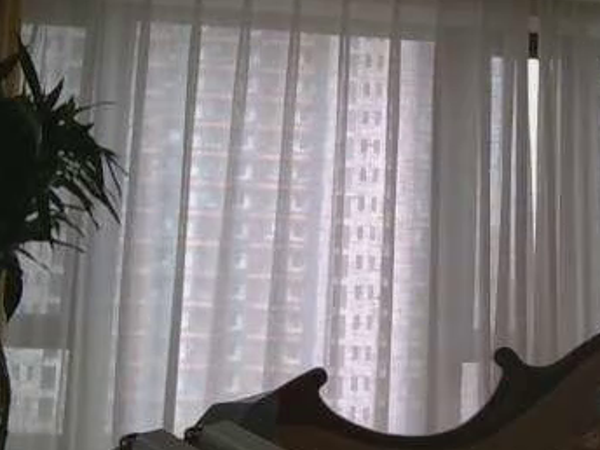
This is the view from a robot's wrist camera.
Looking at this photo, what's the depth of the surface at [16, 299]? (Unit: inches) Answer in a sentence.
From where the picture was taken, the surface at [16, 299] is about 82.2 inches away.
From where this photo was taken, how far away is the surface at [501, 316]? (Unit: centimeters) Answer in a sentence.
Relative to the camera, the surface at [501, 316] sits at a depth of 254.0 centimeters.
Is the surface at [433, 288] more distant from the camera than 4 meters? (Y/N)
N
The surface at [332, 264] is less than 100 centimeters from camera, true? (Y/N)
N
